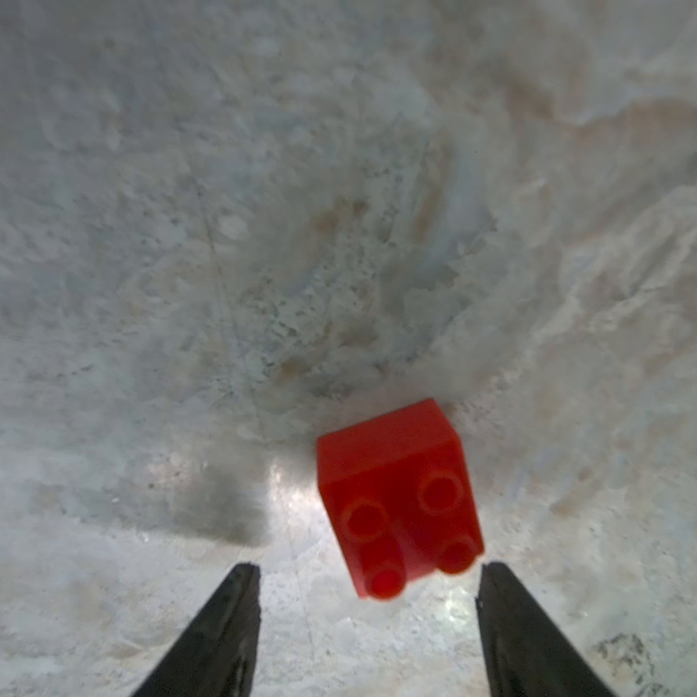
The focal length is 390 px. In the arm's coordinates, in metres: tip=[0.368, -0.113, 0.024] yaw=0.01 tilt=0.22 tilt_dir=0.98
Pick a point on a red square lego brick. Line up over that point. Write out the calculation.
Red square lego brick: pixel (398, 500)
Where the gripper would land: (368, 577)
Offset right in the picture ≈ 0.005 m
Offset up in the picture ≈ 0.025 m
Picture right, in the arm's axes = (cos(yaw), sin(yaw)) = (cos(0.01), sin(0.01)) = (1.000, 0.010)
Picture up, in the arm's axes = (-sin(yaw), cos(yaw)) = (-0.010, 1.000)
Move = offset right · picture right + offset up · picture up = 0.005 · (1.000, 0.010) + 0.025 · (-0.010, 1.000) = (0.005, 0.025) m
New position = tip + move = (0.368, -0.113) + (0.005, 0.025) = (0.373, -0.088) m
Distance to move = √(0.005² + 0.025²) = 0.025 m
Already lined up (within 0.02 m)? 0.025 ≥ 0.02, so no
